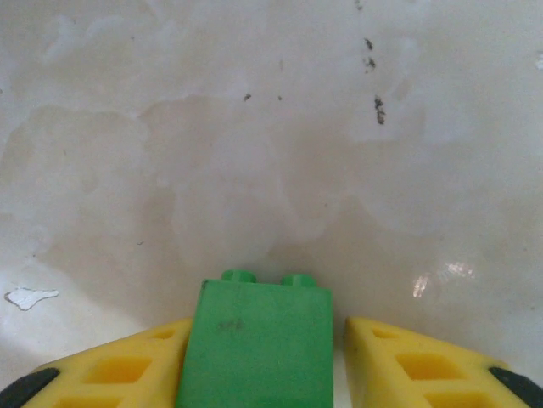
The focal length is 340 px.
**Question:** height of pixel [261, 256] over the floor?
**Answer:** ~0.0 cm

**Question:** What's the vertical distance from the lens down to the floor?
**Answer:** ~8.8 cm

